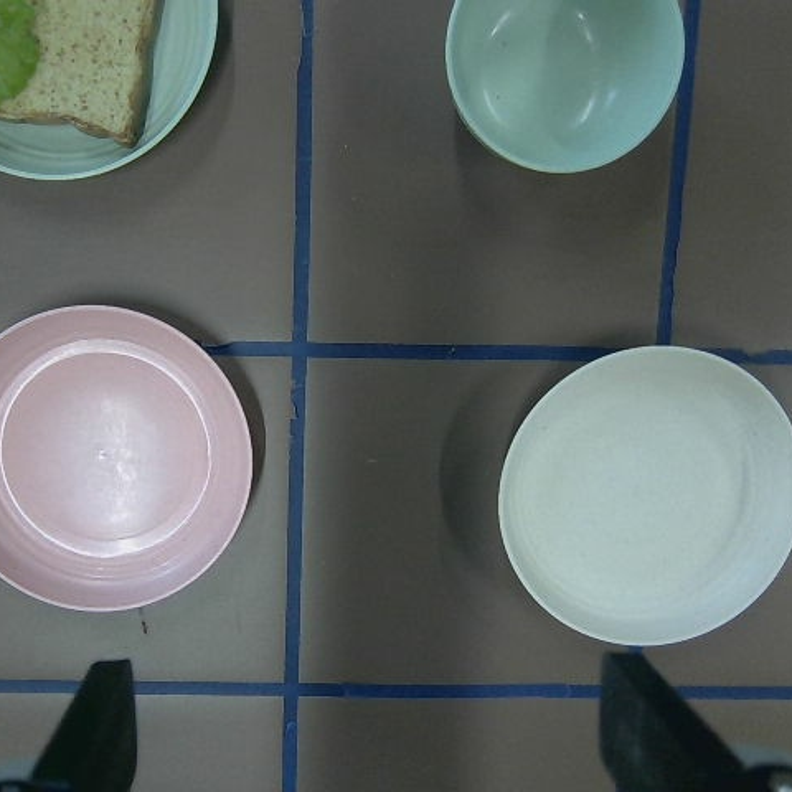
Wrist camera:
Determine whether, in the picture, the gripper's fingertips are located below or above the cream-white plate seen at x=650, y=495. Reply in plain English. The gripper's fingertips appear below the cream-white plate seen at x=650, y=495 in the picture.
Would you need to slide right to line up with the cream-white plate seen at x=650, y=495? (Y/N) Y
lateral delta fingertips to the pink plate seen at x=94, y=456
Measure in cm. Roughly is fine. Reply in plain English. Relative to the jaws, the side-to-side position of the pink plate seen at x=94, y=456 is 15 centimetres to the left.
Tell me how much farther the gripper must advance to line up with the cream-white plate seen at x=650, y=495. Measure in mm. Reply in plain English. The forward distance from the fingertips along the gripper's pointing direction to the cream-white plate seen at x=650, y=495 is 355 millimetres.
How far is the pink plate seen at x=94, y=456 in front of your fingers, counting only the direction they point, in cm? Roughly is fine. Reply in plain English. The remaining forward travel before the fingers are even with the pink plate seen at x=94, y=456 is 35 centimetres.
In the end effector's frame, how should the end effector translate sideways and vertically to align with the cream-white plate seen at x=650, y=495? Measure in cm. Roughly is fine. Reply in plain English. The in-plane displacement from the gripper axis to the cream-white plate seen at x=650, y=495 amounts to 22 centimetres to the right and 5 centimetres down.
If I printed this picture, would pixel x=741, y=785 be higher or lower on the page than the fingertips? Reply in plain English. In the picture, pixel x=741, y=785 appears lower than the fingertips.
